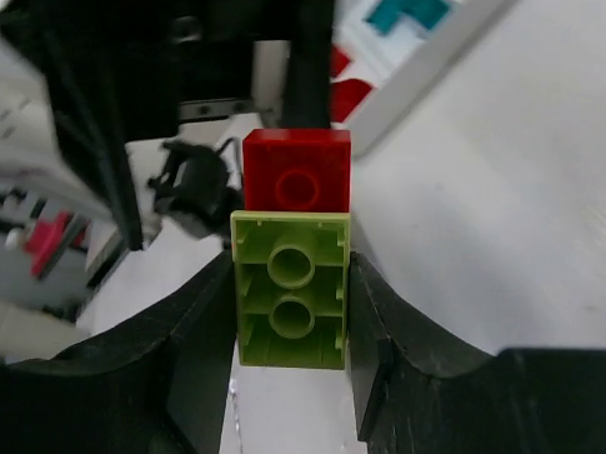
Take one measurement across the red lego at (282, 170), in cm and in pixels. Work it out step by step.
Actual size: about 3.1 cm
Edges: (244, 170), (349, 170)
Size in pixels = 349 - 244 = 105 px
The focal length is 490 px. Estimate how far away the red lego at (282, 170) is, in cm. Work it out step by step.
Depth = focal length * actual size / size in pixels = 490 * 3.1 / 105 = 14.5 cm
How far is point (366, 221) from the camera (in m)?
0.473
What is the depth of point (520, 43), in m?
0.426
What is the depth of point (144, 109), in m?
0.232
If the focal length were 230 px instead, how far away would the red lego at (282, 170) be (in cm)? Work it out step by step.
Depth = focal length * actual size / size in pixels = 230 * 3.1 / 105 = 6.8 cm
